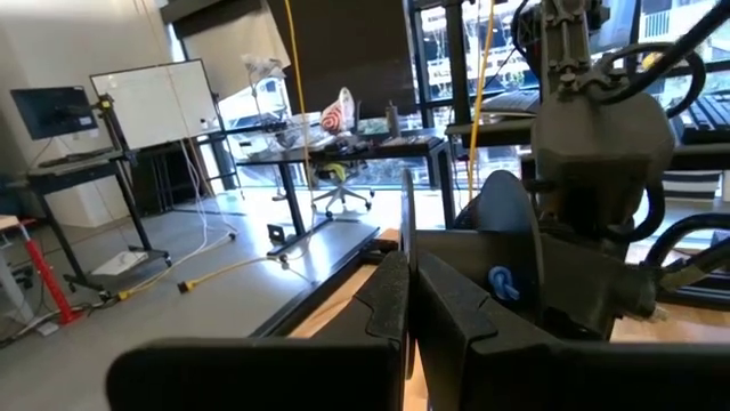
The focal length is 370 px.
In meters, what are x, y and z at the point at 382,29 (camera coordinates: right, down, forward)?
(0.117, -1.465, 2.991)

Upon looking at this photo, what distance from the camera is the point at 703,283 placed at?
1.664ft

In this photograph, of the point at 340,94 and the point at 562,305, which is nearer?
the point at 562,305

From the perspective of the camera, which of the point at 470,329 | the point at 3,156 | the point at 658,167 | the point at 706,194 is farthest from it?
the point at 3,156

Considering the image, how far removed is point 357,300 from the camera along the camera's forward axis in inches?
2.89

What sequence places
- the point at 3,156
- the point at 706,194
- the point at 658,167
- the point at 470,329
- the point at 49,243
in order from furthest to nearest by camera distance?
the point at 3,156 → the point at 49,243 → the point at 706,194 → the point at 658,167 → the point at 470,329

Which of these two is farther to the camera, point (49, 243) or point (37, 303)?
point (49, 243)

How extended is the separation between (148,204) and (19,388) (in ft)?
8.659

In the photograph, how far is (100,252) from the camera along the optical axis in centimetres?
339.9

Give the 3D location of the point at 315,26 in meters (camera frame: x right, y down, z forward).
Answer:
(-0.468, -1.608, 3.239)

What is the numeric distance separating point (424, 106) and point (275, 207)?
2.002 m

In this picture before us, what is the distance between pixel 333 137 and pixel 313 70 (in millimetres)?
1113

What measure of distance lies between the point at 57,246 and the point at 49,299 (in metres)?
0.948

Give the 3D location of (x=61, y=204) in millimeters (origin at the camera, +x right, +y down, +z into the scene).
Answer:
(-3396, -46, 4028)

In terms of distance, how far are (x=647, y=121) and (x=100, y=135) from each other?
3.578 meters

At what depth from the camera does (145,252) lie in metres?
3.101

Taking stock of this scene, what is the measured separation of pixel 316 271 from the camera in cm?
260.6

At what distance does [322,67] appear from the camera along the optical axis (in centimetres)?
334.1

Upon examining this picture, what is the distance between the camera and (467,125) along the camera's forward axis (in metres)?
1.022

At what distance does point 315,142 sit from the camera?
261.9 cm

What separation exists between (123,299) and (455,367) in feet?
10.659

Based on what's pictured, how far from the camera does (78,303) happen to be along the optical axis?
2.710 meters

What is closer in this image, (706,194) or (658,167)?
(658,167)
